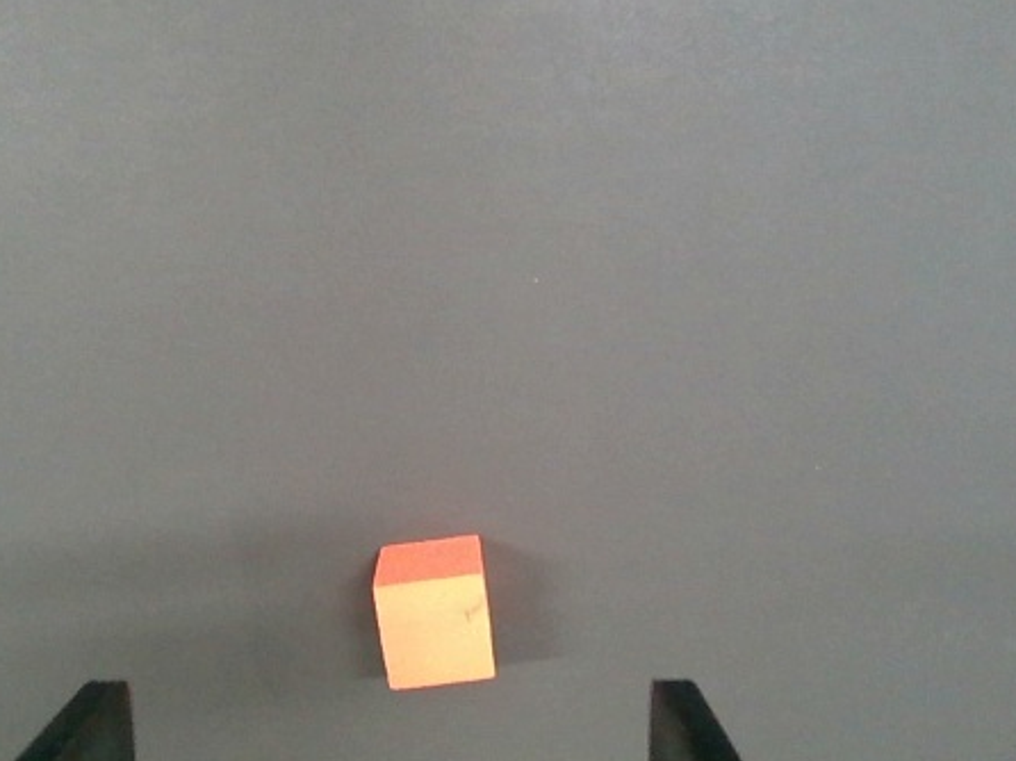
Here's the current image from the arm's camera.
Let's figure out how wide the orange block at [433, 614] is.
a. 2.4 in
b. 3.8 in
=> a. 2.4 in
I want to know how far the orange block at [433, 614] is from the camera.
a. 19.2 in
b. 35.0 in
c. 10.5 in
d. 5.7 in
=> a. 19.2 in
